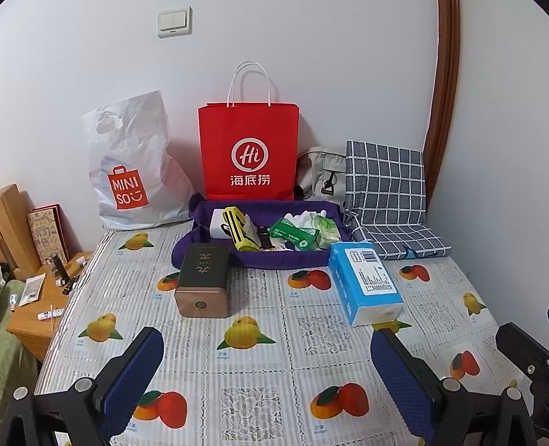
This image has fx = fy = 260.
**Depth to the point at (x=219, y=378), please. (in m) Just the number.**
0.298

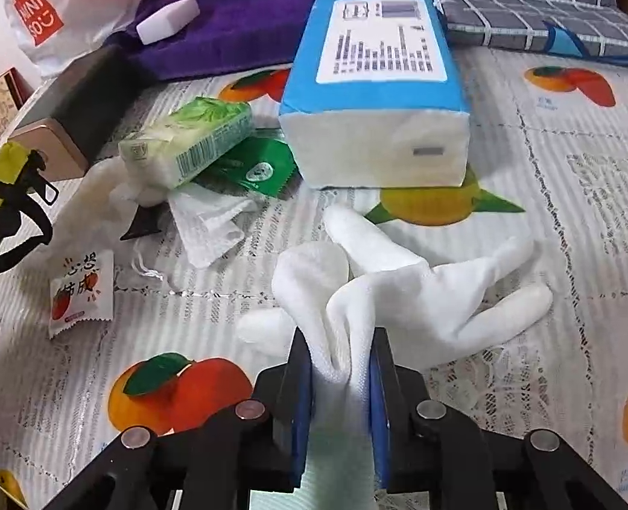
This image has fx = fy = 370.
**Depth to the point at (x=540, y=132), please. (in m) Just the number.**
0.198

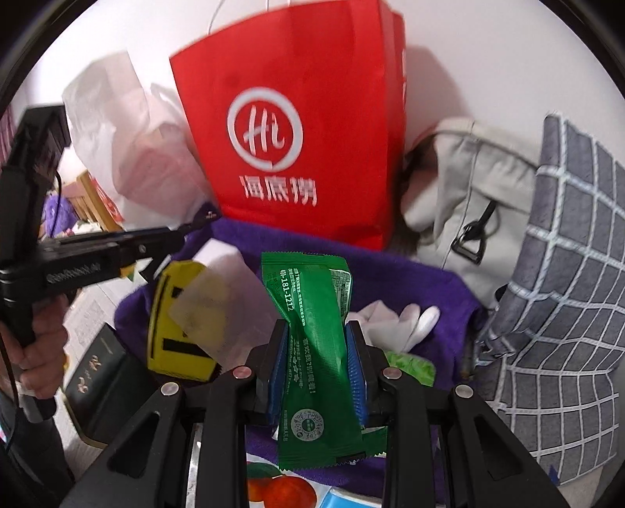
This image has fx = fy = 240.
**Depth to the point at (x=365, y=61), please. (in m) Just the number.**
0.123

